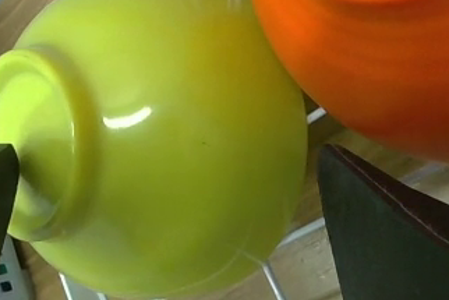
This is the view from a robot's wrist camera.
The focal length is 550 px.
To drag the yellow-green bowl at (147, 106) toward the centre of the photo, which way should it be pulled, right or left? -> right
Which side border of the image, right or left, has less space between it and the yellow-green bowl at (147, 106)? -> left
